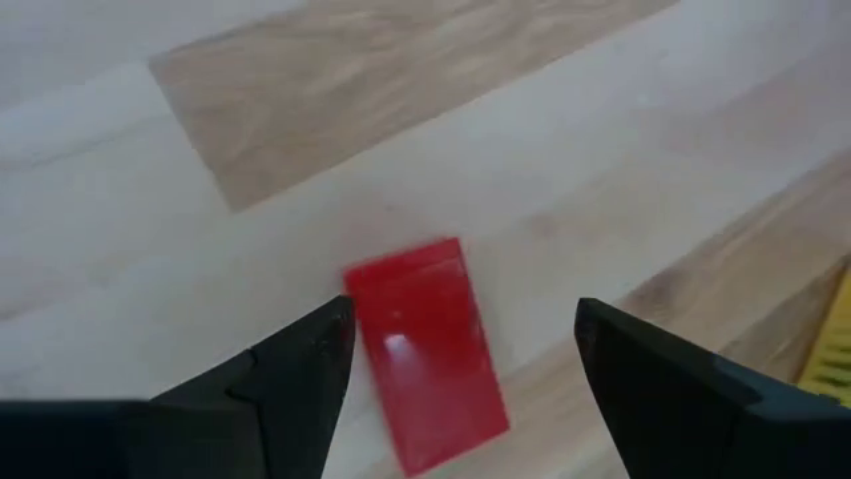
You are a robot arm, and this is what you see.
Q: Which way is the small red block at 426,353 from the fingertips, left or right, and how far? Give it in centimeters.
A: 1.0 cm to the left
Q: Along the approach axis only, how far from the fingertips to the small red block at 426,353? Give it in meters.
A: 0.008 m
